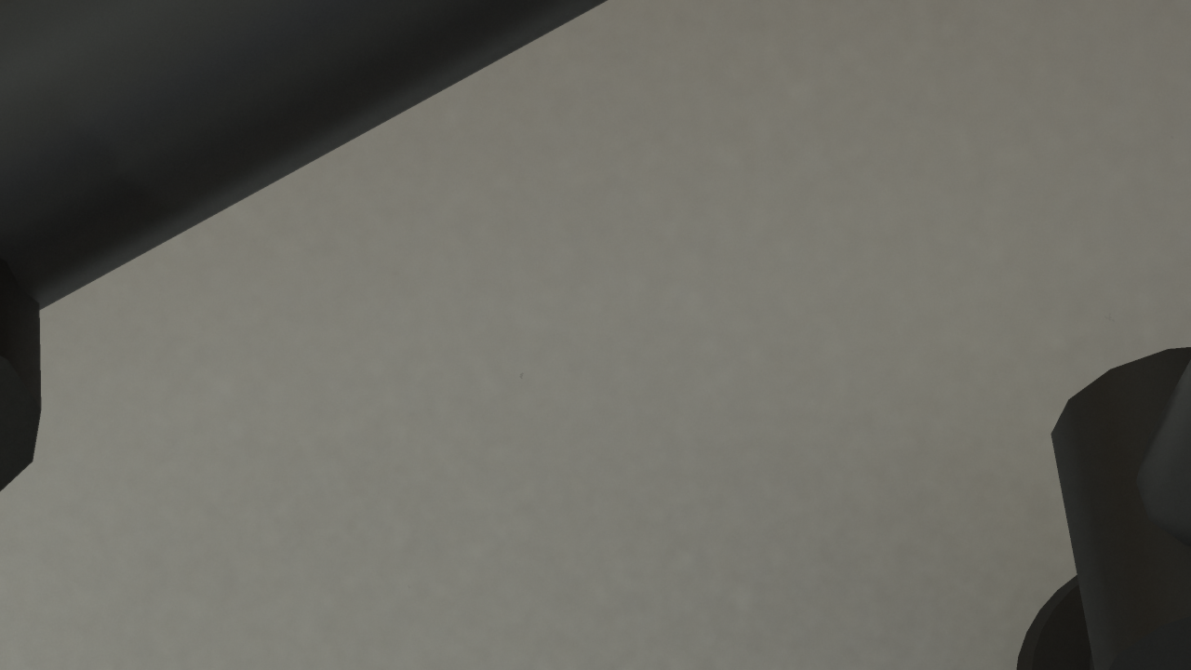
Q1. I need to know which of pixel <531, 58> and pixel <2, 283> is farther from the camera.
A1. pixel <531, 58>

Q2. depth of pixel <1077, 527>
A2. about 1009 mm

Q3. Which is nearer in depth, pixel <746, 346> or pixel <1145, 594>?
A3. pixel <1145, 594>

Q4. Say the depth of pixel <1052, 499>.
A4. about 1143 mm

